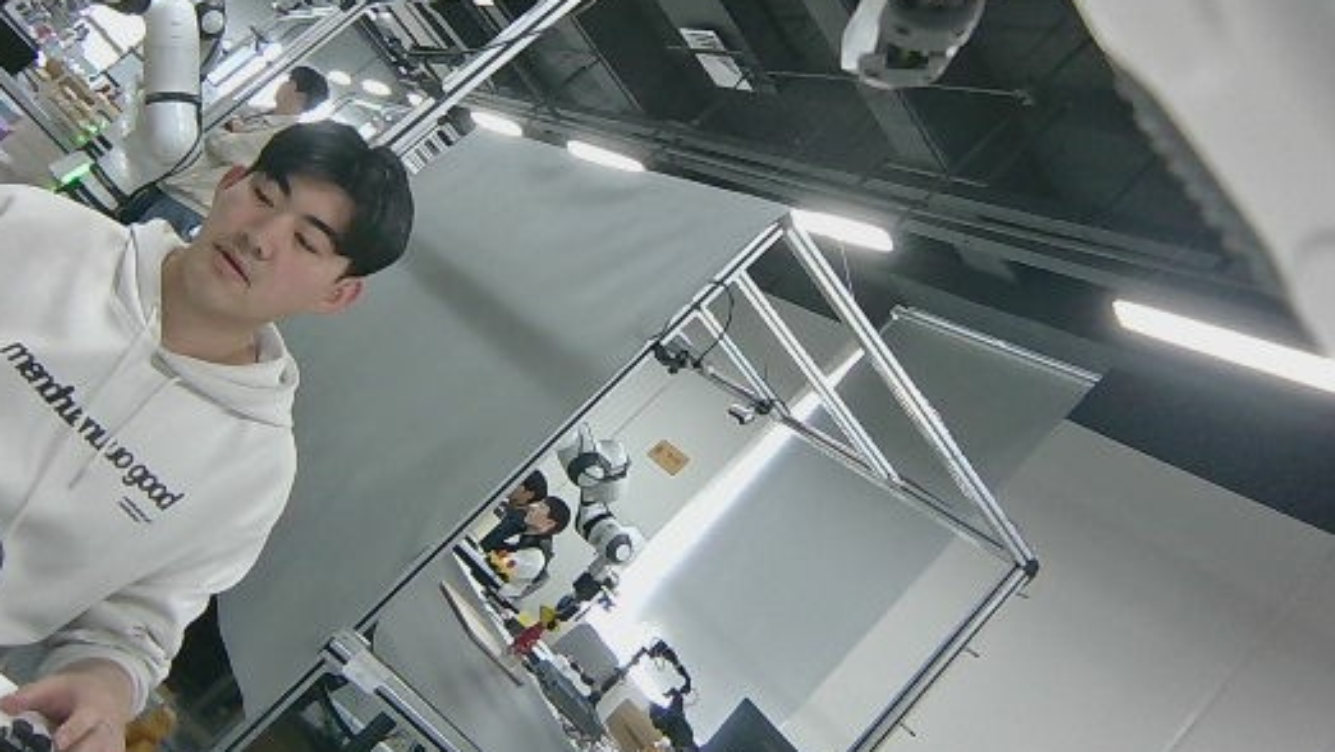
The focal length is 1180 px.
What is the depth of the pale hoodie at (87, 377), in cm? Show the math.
Actual size ≈ 43.8 cm
Opposite edges: (1, 642), (137, 226)
Size in pixels = √((137 − 1)² + (642 − 226)²) = 438 px
Distance = focal length × actual size ÷ size in pixels = 1180 × 43.8 ÷ 438 = 118.0 cm
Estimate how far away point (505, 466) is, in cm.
230.3
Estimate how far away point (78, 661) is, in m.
1.167
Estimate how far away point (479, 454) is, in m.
2.389
